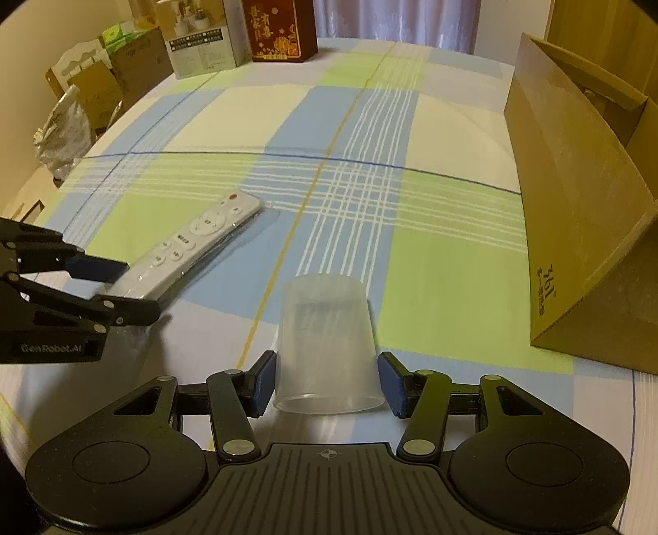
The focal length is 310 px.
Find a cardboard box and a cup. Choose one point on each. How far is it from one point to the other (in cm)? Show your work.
Cardboard box: pixel (576, 214), depth ≈ 13.1 cm
Cup: pixel (326, 345), depth ≈ 13.2 cm
Gap across the image ≈ 15.8 cm
Depth gap = 13.2 - 13.1 = 0.1 cm
Total distance = sqrt(gap across the image^2 + depth gap^2) = sqrt(15.8^2 + 0.1^2) = 15.8 cm
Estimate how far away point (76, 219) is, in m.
0.273
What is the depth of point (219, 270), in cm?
21.8
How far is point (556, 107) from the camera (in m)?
0.151
